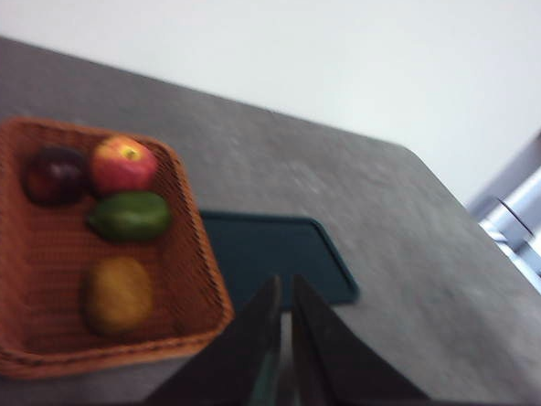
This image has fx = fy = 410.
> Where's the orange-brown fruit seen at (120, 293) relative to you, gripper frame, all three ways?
14.4 centimetres left, 13.9 centimetres down, 19.8 centimetres forward
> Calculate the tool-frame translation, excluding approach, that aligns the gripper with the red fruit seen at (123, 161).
17.9 centimetres left, 6.1 centimetres down
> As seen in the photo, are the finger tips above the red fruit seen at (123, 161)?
no
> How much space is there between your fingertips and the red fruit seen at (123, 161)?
38.1 centimetres
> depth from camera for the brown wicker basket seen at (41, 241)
40.9 centimetres
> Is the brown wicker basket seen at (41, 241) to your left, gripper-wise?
yes
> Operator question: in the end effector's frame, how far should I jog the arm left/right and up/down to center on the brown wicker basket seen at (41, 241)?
24.1 centimetres left, 12.2 centimetres down
